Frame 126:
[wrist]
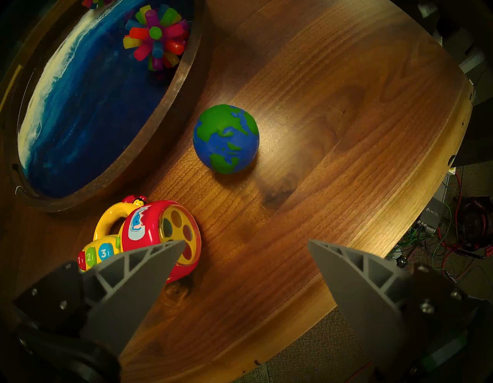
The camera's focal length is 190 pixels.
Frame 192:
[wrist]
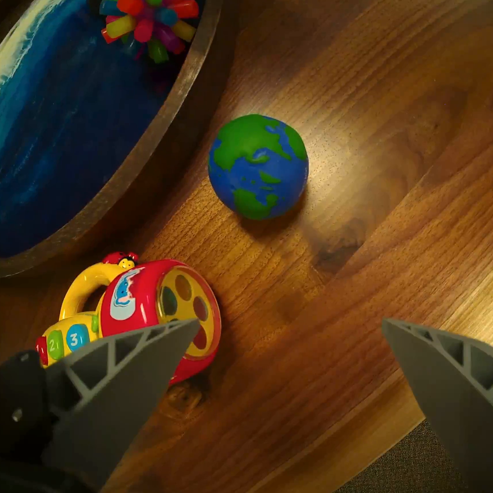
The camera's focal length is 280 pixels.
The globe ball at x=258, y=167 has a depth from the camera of 14.9 cm.
